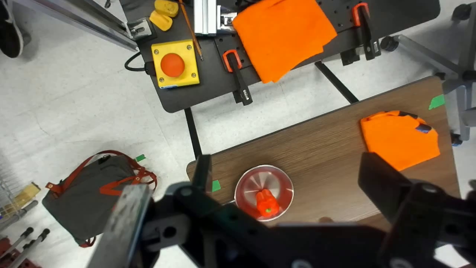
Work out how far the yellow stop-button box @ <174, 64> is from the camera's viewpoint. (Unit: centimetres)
~45.8cm.
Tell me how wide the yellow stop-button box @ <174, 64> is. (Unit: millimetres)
~75mm.
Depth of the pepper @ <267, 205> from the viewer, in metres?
~0.618m.
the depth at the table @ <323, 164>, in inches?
~26.4in.
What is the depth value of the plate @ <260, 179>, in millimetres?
~651mm.
